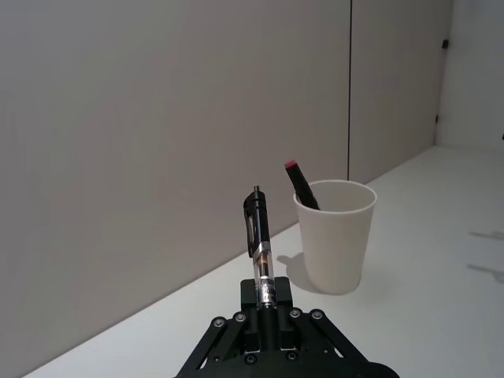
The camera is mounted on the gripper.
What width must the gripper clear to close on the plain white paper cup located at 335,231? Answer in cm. 7.1 cm
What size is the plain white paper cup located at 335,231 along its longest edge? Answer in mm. 130 mm
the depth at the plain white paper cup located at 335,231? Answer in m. 0.313 m
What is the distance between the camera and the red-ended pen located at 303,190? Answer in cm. 34.7 cm
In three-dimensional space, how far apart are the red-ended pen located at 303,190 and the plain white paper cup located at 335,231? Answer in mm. 59 mm
